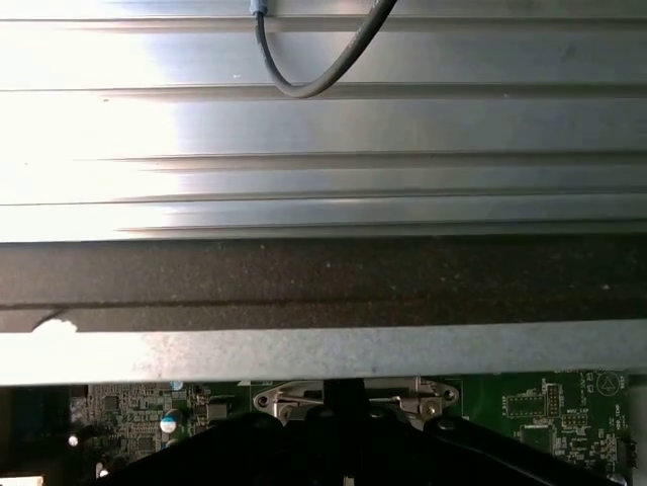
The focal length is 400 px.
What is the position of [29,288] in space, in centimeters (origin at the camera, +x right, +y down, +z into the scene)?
(-3.8, 0.5, 5.1)

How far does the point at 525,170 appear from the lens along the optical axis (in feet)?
0.801

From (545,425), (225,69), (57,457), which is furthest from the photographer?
(225,69)

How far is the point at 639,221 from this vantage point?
0.251 metres

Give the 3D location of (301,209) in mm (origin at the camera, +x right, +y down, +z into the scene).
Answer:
(-12, -25, 243)

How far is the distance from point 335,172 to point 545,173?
0.427 feet

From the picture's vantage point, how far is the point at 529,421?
208 millimetres

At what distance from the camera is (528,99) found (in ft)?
0.773

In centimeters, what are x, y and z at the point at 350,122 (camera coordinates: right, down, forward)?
(1.7, -7.5, 23.5)

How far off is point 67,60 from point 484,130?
0.804 ft

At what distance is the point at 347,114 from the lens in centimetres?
23.4

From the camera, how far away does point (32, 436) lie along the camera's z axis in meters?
0.193

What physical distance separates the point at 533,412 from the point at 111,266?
224 mm

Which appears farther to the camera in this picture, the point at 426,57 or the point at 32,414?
the point at 426,57

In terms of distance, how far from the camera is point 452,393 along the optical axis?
8.14 inches

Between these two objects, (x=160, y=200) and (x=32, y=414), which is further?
(x=160, y=200)

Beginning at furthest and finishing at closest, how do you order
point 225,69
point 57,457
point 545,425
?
1. point 225,69
2. point 545,425
3. point 57,457

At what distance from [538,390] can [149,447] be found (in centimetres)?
20.3

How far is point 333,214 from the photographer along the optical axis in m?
0.244

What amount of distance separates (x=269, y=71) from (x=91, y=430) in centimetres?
21.2

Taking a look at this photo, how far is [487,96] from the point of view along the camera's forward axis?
234mm

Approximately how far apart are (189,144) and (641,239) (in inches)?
8.81

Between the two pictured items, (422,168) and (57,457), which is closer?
(57,457)
